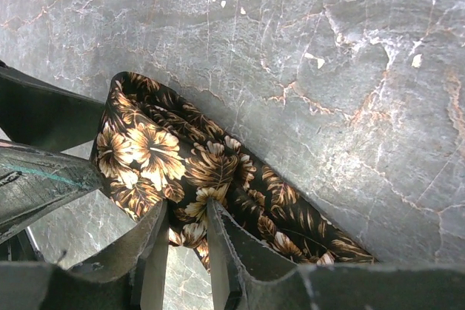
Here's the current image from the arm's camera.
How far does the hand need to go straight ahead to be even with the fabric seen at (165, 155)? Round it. 0.01 m
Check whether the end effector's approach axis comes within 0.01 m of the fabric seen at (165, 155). no
